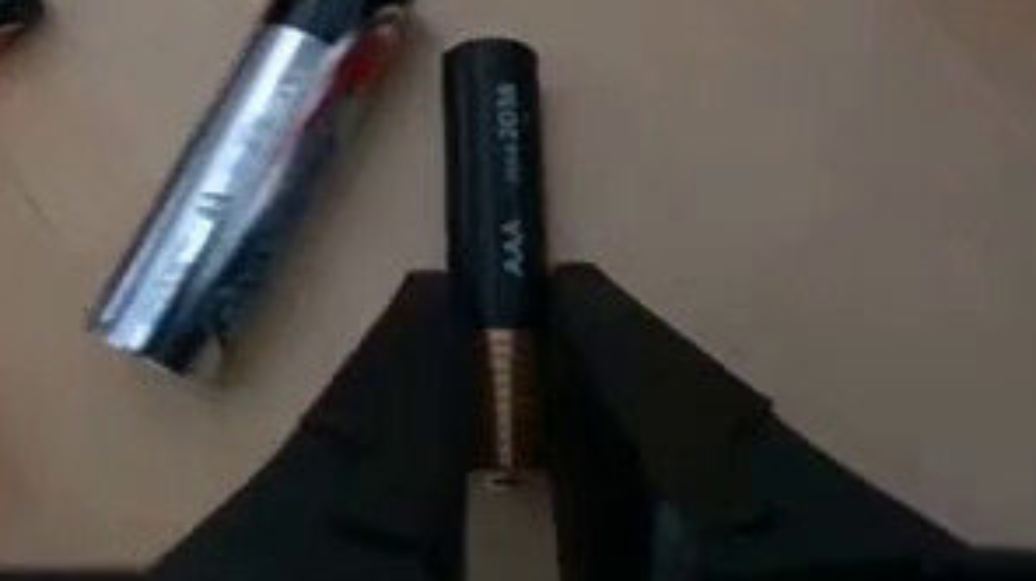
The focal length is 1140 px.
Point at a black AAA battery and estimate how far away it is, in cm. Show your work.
Position in the image: (498, 208)
Endpoints: (492, 39), (502, 484)
Size in the image = √((502 − 492)² + (484 − 39)²) = 445 px
Actual size ≈ 4.4 cm
Distance from the camera = focal length × actual size / size in the image = 1140 × 4.4 / 445 = 11.3 cm
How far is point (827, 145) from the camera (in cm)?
11.3
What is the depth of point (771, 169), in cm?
11.3
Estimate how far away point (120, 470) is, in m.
0.116
